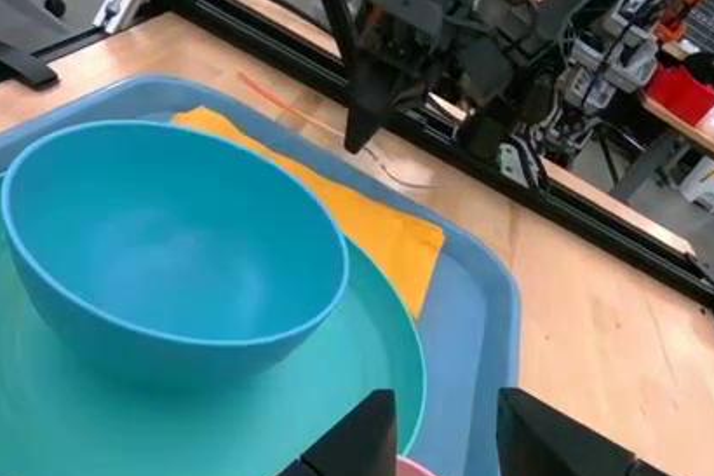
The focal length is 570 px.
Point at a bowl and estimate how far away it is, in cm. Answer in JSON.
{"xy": [180, 248], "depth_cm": 30.9}
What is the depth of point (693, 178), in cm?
371.3
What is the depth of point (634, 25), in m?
1.863
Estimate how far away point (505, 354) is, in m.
0.406
